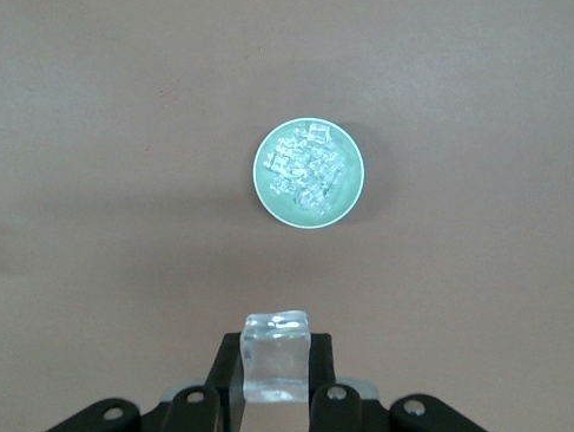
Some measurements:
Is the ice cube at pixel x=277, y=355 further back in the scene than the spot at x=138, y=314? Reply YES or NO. NO
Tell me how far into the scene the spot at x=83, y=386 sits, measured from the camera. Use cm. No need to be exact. ~71 centimeters
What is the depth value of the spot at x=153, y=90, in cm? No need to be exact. ~60 centimeters
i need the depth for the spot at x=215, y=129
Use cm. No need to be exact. ~61 centimeters
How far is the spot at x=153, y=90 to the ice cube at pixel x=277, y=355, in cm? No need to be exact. ~53 centimeters
